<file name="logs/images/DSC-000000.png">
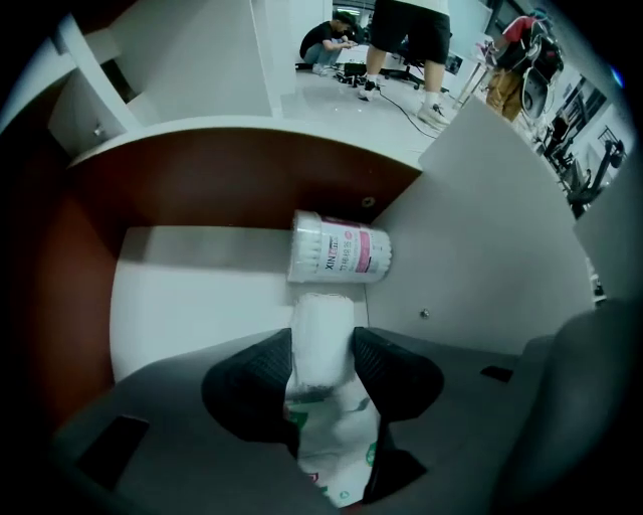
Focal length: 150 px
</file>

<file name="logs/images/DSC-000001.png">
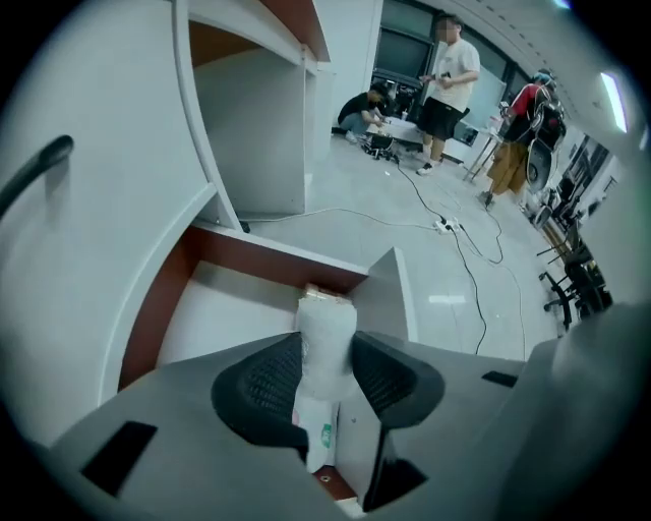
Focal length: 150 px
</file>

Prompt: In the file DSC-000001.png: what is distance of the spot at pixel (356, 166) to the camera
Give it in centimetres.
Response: approximately 137 centimetres

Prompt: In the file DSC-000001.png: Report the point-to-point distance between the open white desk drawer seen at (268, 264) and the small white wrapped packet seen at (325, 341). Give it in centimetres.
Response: approximately 18 centimetres

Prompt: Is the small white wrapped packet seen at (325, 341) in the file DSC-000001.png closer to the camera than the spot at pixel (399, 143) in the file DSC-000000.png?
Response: yes

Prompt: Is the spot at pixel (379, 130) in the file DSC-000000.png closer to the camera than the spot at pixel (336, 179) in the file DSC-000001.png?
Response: yes

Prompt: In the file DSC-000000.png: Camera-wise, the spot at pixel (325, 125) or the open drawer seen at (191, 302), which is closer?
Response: the open drawer seen at (191, 302)

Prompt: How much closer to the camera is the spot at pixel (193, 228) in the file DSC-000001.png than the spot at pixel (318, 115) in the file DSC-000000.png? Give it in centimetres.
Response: 62 centimetres

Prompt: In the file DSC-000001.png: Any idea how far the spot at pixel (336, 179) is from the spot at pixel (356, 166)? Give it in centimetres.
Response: approximately 40 centimetres

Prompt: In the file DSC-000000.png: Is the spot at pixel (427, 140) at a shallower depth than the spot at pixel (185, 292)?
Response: no

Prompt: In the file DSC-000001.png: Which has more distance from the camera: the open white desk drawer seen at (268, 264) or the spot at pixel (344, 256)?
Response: the spot at pixel (344, 256)

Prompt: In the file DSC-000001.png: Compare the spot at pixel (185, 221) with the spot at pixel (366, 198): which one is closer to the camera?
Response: the spot at pixel (185, 221)

